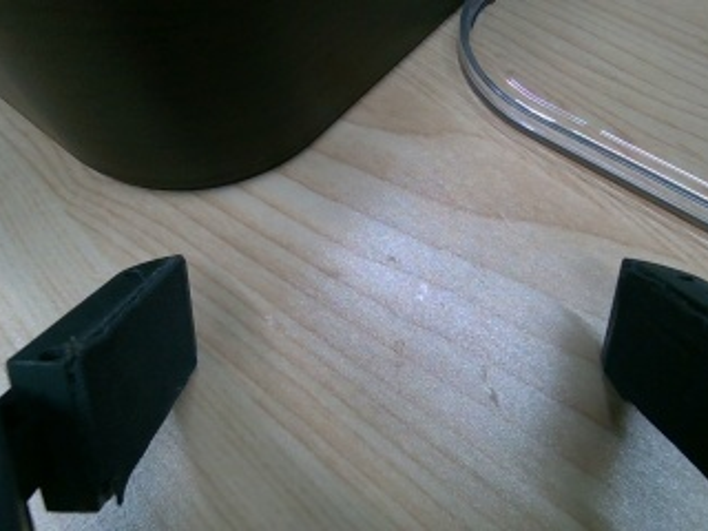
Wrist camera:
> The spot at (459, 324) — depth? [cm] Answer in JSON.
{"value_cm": 10.2}
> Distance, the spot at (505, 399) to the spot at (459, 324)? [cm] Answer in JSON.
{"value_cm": 1.8}
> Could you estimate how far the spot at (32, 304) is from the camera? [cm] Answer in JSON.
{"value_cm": 10.5}
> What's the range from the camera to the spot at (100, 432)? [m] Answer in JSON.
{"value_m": 0.063}
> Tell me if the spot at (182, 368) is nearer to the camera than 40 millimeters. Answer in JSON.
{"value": false}
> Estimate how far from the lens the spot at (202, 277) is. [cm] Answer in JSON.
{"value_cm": 10.7}
